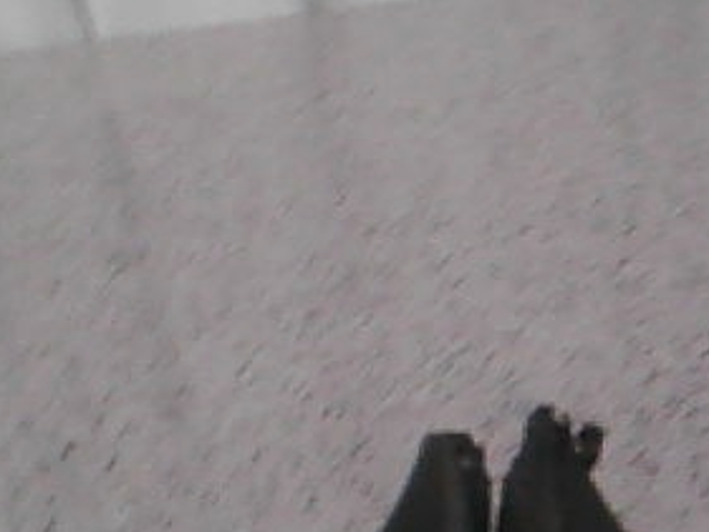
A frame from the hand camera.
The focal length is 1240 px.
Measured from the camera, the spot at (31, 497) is twenty-nine centimetres away.
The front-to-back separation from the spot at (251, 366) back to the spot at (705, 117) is ten centimetres.
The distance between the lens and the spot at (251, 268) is thirty-eight centimetres.
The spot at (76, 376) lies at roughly thirty-four centimetres from the camera.
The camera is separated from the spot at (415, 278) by thirty-six centimetres.
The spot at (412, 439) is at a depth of twenty-nine centimetres.
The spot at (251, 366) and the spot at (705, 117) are twenty centimetres apart.
